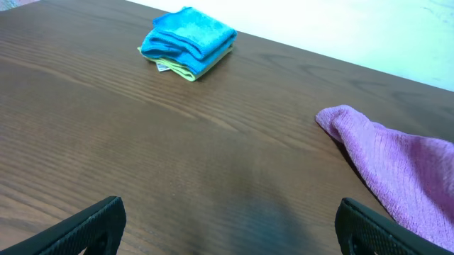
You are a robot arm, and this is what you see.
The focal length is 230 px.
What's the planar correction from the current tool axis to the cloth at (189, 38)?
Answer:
6.0 cm to the left, 4.0 cm up
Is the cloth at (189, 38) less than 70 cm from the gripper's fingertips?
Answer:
Yes
